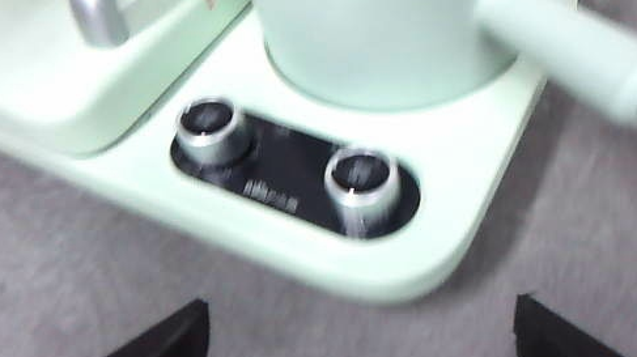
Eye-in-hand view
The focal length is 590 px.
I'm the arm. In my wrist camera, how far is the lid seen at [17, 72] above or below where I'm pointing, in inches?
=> 0.4 inches up
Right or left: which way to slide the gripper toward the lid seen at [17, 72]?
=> left
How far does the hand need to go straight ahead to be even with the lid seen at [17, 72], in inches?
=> ~8.1 inches
